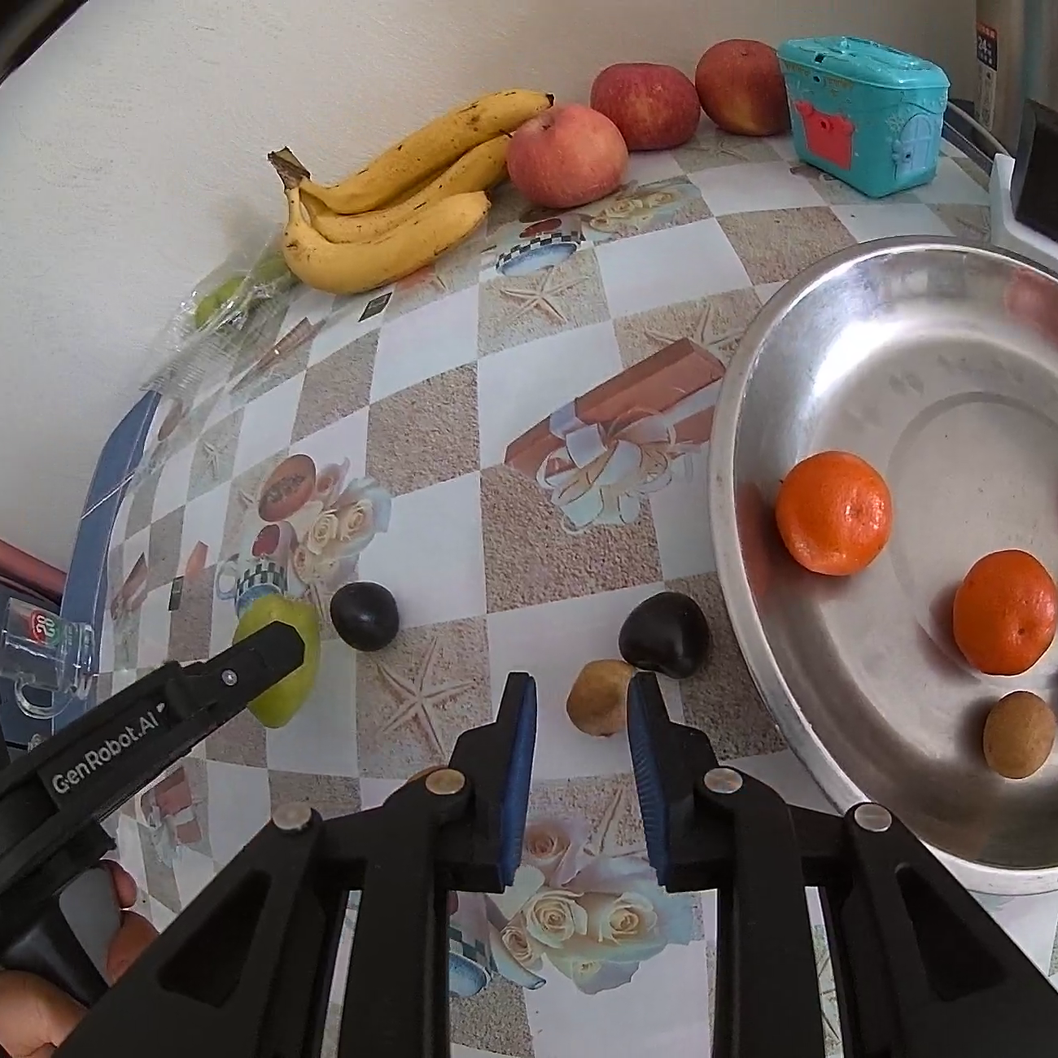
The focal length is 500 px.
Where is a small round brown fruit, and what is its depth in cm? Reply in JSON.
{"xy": [598, 696], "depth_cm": 13.9}
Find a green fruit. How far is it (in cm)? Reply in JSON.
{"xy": [273, 706], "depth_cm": 16.1}
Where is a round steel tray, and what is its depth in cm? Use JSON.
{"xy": [973, 376], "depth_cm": 14.3}
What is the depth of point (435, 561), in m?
0.197
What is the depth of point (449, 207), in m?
0.243
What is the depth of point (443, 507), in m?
0.203
